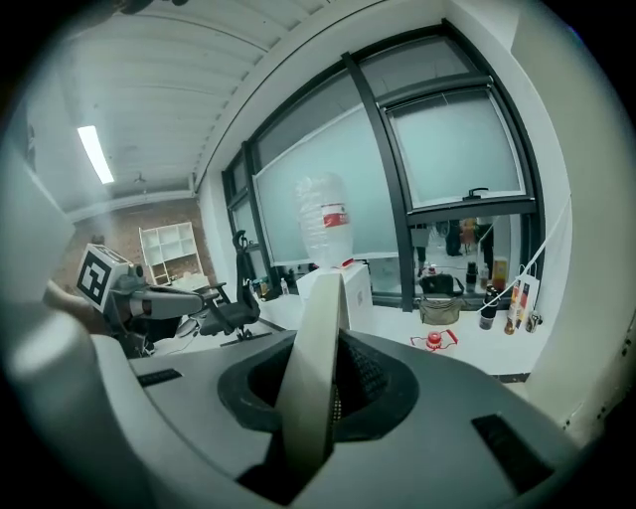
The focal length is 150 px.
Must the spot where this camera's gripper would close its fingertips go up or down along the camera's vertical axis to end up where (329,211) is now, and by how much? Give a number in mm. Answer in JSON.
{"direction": "up", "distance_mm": 250}

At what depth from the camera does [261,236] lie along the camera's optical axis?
1970 mm

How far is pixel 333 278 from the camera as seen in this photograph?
130mm

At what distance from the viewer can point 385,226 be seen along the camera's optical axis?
3.456ft

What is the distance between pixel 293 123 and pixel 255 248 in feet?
5.577

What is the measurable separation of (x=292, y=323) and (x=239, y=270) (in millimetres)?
767

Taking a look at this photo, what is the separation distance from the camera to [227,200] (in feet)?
7.950

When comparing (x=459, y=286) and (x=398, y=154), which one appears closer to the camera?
(x=398, y=154)

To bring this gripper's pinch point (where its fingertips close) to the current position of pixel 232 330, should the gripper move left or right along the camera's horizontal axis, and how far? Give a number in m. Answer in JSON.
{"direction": "left", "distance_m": 0.762}

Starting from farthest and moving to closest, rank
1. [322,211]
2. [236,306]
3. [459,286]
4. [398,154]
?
[236,306]
[459,286]
[398,154]
[322,211]

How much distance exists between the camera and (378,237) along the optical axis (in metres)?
1.111

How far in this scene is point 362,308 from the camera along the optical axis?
741mm

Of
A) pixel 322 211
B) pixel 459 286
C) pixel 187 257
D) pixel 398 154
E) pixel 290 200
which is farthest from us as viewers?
pixel 187 257

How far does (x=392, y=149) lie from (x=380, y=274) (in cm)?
99.0

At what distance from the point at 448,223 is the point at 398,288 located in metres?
0.657

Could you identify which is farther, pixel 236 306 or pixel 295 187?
pixel 236 306

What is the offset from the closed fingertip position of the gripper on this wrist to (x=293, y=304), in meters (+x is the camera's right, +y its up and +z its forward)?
(-0.304, -0.502, 1.524)

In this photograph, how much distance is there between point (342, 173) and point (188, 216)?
337.5 cm

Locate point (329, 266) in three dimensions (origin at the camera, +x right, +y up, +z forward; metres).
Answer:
(0.040, -0.056, 0.730)

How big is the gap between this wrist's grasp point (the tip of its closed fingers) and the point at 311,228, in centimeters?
60.2

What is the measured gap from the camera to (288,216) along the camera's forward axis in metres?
1.636

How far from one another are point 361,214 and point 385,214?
0.189 meters

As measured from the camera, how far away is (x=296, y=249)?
1687mm

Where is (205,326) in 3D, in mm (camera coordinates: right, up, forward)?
(-1033, -633, 1067)

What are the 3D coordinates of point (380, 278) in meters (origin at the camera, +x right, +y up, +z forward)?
(0.529, -0.210, 1.289)

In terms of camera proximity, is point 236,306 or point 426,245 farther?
point 236,306

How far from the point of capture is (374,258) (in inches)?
50.28
